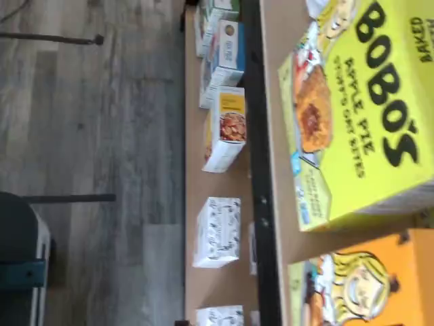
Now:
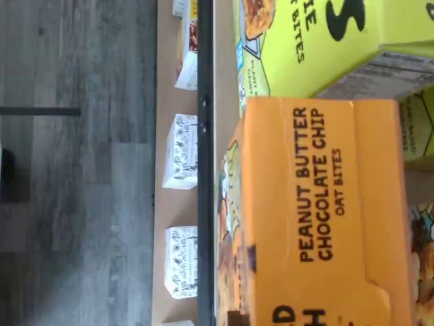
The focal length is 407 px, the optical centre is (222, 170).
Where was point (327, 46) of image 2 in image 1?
[385, 169]
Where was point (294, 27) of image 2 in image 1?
[352, 150]
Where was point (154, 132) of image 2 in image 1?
[182, 213]
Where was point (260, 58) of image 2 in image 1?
[318, 168]
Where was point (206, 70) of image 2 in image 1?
[262, 172]
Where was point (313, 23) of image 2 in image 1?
[371, 151]
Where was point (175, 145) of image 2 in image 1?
[209, 226]
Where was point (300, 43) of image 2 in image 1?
[360, 163]
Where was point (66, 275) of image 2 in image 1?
out of view
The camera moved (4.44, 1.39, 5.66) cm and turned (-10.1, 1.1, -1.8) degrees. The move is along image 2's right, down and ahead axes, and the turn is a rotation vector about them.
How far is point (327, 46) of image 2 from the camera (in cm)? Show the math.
In image 1: (385, 169)
Lens distortion: small
Corrected for the turn = (385, 169) rotated by (10.1, -1.1, 1.8) degrees = (379, 102)
Parallax in y = 102 - 46 = 56 px
Pixels from centre = 102 - 170 = -68 px
Depth = (focal length * move down - pixels from centre * move ahead) / parallax = (407 * 1.39 - (-68) * 5.66) / 56 = (565.73 - (-384.88)) / 56 = 950.61 / 56 = 17.0 cm
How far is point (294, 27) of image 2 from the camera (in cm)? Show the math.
In image 1: (352, 150)
Lens distortion: small
Corrected for the turn = (352, 150) rotated by (10.1, -1.1, 1.8) degrees = (348, 81)
Parallax in x = 348 - 294 = 54 px
Pixels from centre = 348 - 222 = 126 px
Depth = (focal length * move right - pixels from centre * move ahead) / parallax = (407 * 4.44 - 126 * 5.66) / 54 = (1807.08 - 713.16) / 54 = 1093.92 / 54 = 20.3 cm
